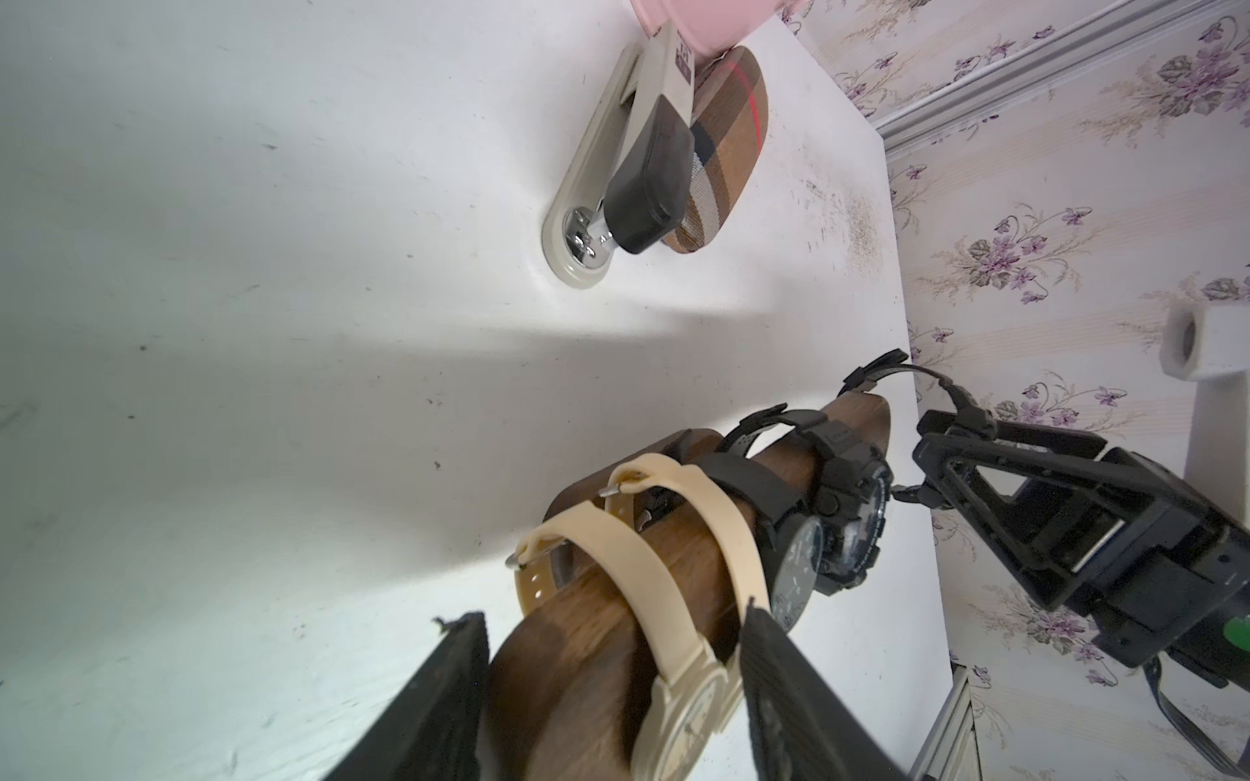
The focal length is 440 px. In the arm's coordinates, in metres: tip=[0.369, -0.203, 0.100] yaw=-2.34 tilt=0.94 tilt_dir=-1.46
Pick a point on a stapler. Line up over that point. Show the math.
Stapler: at (622, 193)
Spot straight below the gripper: (618, 632)
Error right in the image ≈ 0.036 m
Error up in the image ≈ 0.135 m
Image right, in the arm's axes = (cos(yaw), sin(yaw)) = (cos(-2.34), sin(-2.34)) = (-0.696, -0.718)
Image up, in the arm's axes = (-sin(yaw), cos(yaw)) = (0.718, -0.696)
Move = error right * image right + error up * image up = 0.036 * (-0.696, -0.718) + 0.135 * (0.718, -0.696) = (0.072, -0.120) m
Target = tip + move = (0.369, -0.203) + (0.072, -0.120) = (0.441, -0.323) m
Distance to move = sqrt(0.072^2 + (-0.120)^2) = 0.140 m
Lined up before the move (within 0.02 m)? 0.140 >= 0.02, so no
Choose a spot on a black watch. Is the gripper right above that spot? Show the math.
Black watch: at (853, 483)
Spot straight below the gripper: (618, 632)
Error right in the image ≈ 0.120 m
Error up in the image ≈ 0.028 m
Image right, in the arm's axes = (cos(yaw), sin(yaw)) = (cos(-2.34), sin(-2.34)) = (-0.696, -0.718)
Image up, in the arm's axes = (-sin(yaw), cos(yaw)) = (0.718, -0.696)
Move = error right * image right + error up * image up = 0.120 * (-0.696, -0.718) + 0.028 * (0.718, -0.696) = (-0.063, -0.106) m
Target = tip + move = (0.369, -0.203) + (-0.063, -0.106) = (0.306, -0.309) m
Distance to move = sqrt((-0.063)^2 + (-0.106)^2) = 0.123 m
Lined up (within 0.02 m)? 0.123 >= 0.02, so no
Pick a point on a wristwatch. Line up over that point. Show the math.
Wristwatch: at (788, 527)
Spot straight below the gripper: (618, 632)
Error right in the image ≈ 0.072 m
Error up in the image ≈ 0.016 m
Image right, in the arm's axes = (cos(yaw), sin(yaw)) = (cos(-2.34), sin(-2.34)) = (-0.696, -0.718)
Image up, in the arm's axes = (-sin(yaw), cos(yaw)) = (0.718, -0.696)
Move = error right * image right + error up * image up = 0.072 * (-0.696, -0.718) + 0.016 * (0.718, -0.696) = (-0.039, -0.063) m
Target = tip + move = (0.369, -0.203) + (-0.039, -0.063) = (0.330, -0.266) m
Distance to move = sqrt((-0.039)^2 + (-0.063)^2) = 0.074 m
Lined up before the move (within 0.02 m)? 0.074 >= 0.02, so no
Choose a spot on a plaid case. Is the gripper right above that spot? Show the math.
Plaid case: at (731, 95)
Spot straight below the gripper: (618, 632)
Error right in the image ≈ 0.130 m
Error up in the image ≈ 0.240 m
Image right, in the arm's axes = (cos(yaw), sin(yaw)) = (cos(-2.34), sin(-2.34)) = (-0.696, -0.718)
Image up, in the arm's axes = (-sin(yaw), cos(yaw)) = (0.718, -0.696)
Move = error right * image right + error up * image up = 0.130 * (-0.696, -0.718) + 0.240 * (0.718, -0.696) = (0.082, -0.260) m
Target = tip + move = (0.369, -0.203) + (0.082, -0.260) = (0.451, -0.463) m
Distance to move = sqrt(0.082^2 + (-0.260)^2) = 0.273 m
Lined up (within 0.02 m)? 0.273 >= 0.02, so no
